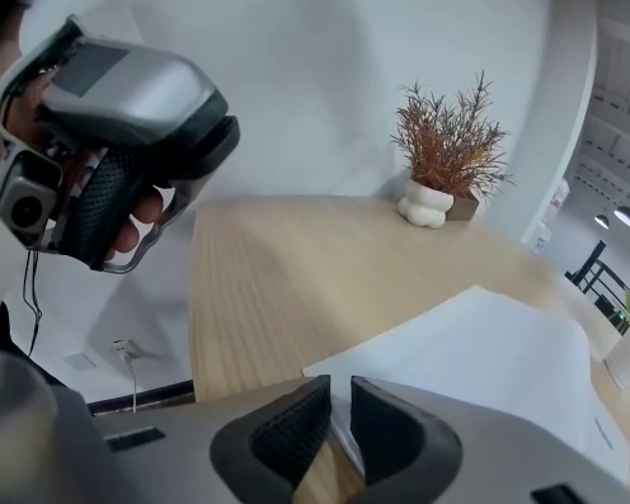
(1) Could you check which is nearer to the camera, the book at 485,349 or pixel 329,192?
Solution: The book at 485,349.
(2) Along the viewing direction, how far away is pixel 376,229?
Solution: 32.2 cm.
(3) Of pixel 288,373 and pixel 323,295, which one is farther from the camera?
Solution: Pixel 323,295.
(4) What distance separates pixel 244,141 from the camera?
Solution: 33.8 cm.
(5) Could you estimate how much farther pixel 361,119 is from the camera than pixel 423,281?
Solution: 18.9 cm.
